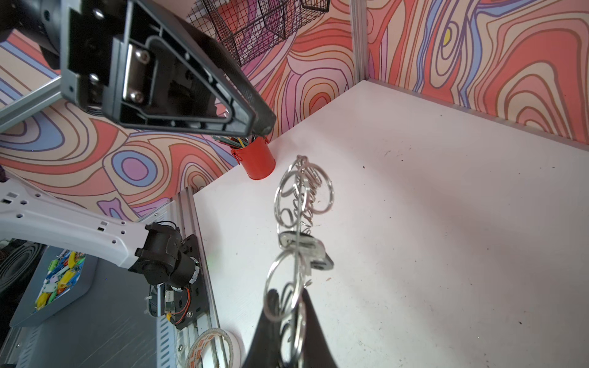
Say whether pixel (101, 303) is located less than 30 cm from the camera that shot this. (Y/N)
N
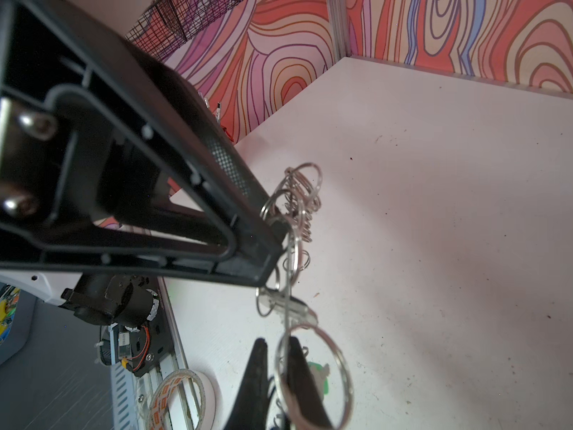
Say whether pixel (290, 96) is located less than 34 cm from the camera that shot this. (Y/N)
N
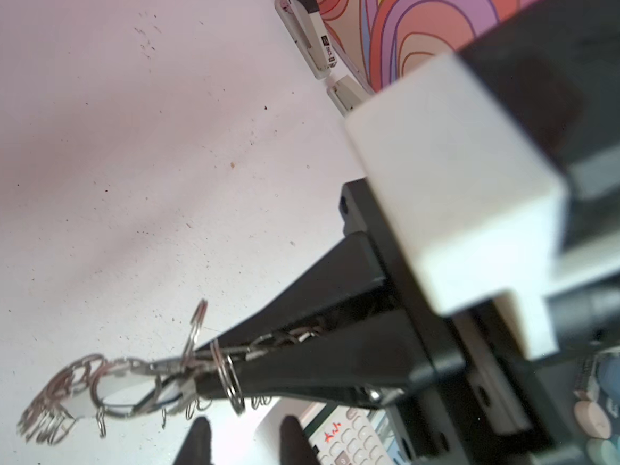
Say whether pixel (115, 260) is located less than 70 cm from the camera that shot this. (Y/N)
Y
